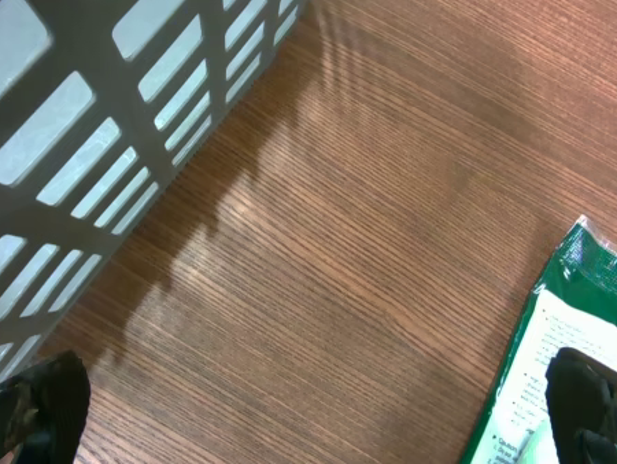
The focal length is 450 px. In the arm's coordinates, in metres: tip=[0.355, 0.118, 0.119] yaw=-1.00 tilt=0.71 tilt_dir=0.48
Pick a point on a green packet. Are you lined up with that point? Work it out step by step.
Green packet: pixel (610, 308)
Going straight down, the gripper lands at: (297, 350)
Gap right in the image ≈ 0.164 m
Gap up in the image ≈ 0.022 m
Image right, in the arm's axes = (cos(yaw), sin(yaw)) = (cos(-1.00), sin(-1.00)) = (0.540, -0.841)
Image up, in the arm's axes = (-sin(yaw), cos(yaw)) = (0.841, 0.540)
Move = gap right · image right + gap up · image up = 0.164 · (0.540, -0.841) + 0.022 · (0.841, 0.540) = (0.107, -0.126) m
New position = tip + move = (0.355, 0.118) + (0.107, -0.126) = (0.462, -0.008) m
Length of the move = √(0.107² + (-0.126)²) = 0.165 m
Lined up (within 0.02 m)? 0.165 ≥ 0.02, so no
